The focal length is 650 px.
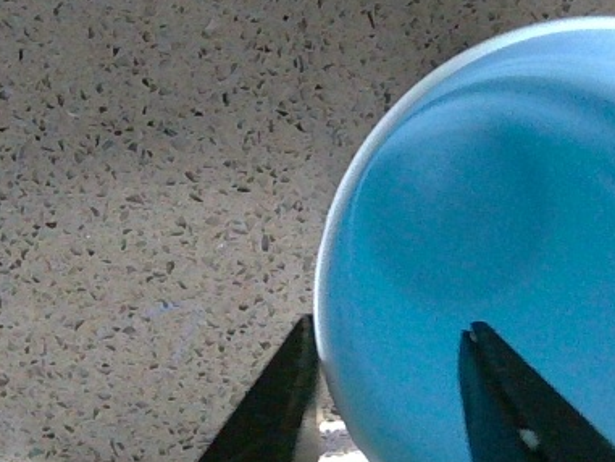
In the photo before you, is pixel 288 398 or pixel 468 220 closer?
pixel 288 398

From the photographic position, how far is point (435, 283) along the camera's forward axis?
0.553ft

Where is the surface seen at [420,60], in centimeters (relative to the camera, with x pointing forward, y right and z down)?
(16.4, 2.9, -4.4)

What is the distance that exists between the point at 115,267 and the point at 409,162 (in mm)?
81

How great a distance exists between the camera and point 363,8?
162 millimetres

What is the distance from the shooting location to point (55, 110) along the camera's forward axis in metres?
0.163

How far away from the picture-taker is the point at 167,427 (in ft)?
0.582

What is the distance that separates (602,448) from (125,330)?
0.426 ft

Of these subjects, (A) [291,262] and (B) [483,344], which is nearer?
(B) [483,344]

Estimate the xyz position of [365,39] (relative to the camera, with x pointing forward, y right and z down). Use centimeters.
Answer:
(16.3, 1.5, -4.9)

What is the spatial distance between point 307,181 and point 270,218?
14 mm

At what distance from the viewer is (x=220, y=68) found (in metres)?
0.163

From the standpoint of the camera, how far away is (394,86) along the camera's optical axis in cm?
16.5

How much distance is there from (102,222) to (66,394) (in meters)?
0.048

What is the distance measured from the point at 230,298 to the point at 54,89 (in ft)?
0.226

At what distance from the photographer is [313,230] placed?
6.69 inches

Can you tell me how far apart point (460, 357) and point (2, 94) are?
0.422ft

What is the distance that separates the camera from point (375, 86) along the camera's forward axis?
0.542ft

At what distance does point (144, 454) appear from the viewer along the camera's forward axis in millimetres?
178

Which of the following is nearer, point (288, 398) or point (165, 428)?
point (288, 398)

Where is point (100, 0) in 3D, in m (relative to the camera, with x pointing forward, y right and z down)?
(0.159, -0.051, -0.057)
